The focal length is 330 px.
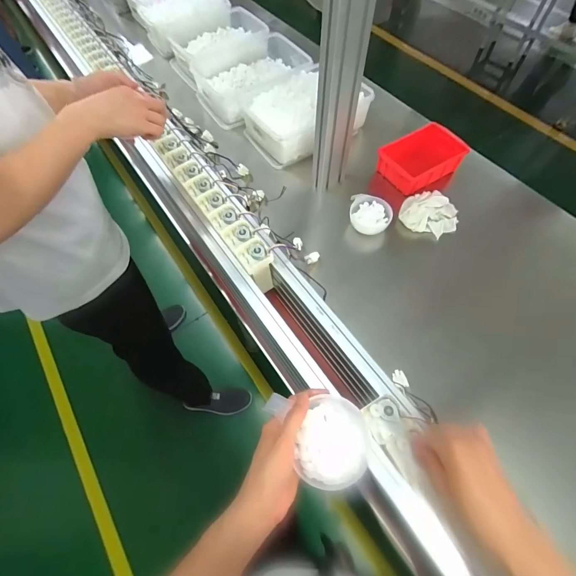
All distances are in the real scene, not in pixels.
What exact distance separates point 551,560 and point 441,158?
781mm

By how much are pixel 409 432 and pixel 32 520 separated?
5.550 ft

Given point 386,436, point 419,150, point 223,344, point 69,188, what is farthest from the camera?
point 223,344

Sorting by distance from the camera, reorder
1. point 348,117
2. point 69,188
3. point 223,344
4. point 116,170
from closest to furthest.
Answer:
point 69,188 < point 348,117 < point 223,344 < point 116,170

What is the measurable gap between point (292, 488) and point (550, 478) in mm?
806

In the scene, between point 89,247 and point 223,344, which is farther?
point 223,344

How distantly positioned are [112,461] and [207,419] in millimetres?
355

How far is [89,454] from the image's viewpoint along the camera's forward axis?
3.912 feet

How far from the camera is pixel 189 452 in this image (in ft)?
4.135

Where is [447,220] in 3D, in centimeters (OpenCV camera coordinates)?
(38.4, -16.2, 78.9)

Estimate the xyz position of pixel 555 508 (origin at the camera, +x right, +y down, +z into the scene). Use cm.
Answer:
(64.5, 53.0, 78.9)

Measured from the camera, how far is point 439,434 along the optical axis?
14.27 inches

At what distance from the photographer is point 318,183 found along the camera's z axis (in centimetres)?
83.7

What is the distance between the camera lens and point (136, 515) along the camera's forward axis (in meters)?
1.129

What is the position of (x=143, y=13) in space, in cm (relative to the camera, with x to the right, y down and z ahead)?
(-50.6, -96.2, 114.8)

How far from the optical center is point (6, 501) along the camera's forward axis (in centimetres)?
133.3

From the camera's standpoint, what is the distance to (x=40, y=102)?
0.524m

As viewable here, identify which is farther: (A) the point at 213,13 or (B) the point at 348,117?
(A) the point at 213,13

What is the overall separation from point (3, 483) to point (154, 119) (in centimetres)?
165.1

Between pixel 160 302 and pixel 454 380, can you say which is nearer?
pixel 454 380

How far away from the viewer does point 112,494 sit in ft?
3.754

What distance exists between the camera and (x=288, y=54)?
1.100m

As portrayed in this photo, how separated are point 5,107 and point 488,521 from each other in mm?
749
